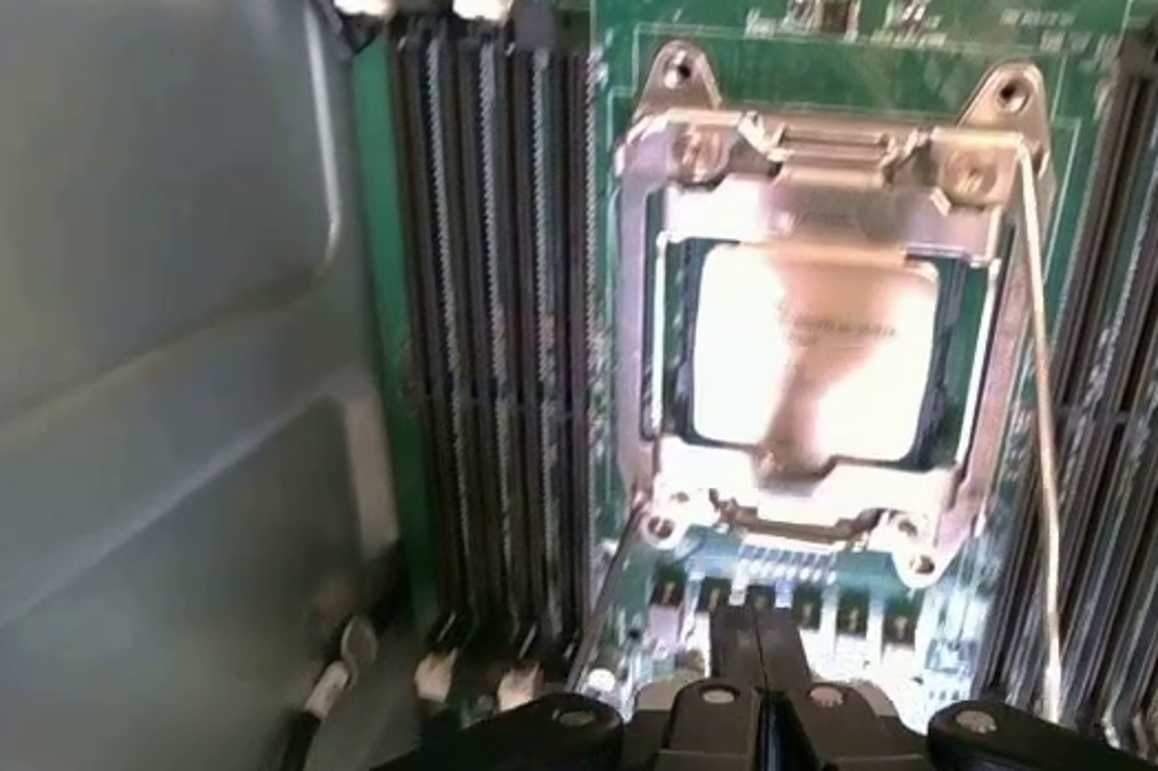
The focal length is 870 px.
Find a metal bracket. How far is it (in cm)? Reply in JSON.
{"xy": [734, 173], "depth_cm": 15.2}
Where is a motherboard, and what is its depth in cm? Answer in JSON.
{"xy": [703, 270], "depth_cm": 15.9}
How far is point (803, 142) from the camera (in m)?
0.149
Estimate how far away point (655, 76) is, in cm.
15.2
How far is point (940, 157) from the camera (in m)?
0.146
